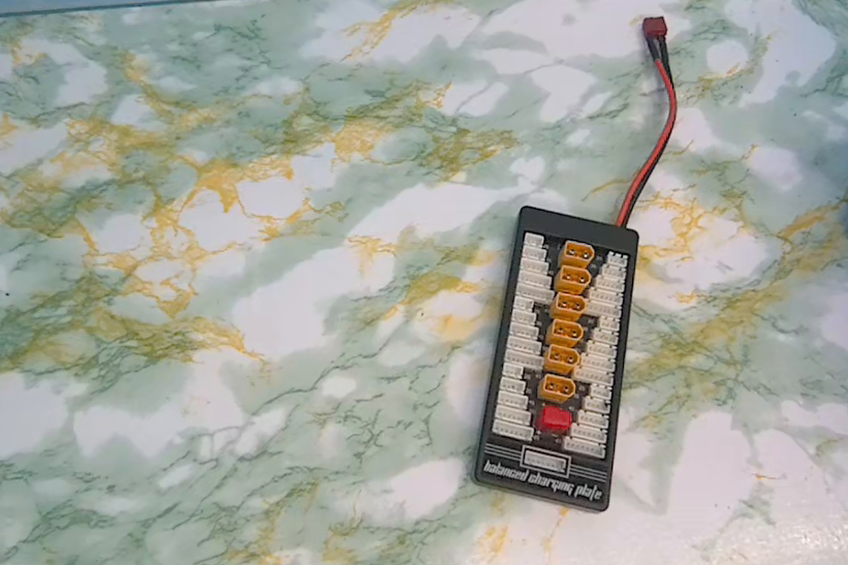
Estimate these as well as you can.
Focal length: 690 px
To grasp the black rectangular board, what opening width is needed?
0.066 meters.
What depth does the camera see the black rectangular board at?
0.343 meters.
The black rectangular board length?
0.141 meters.
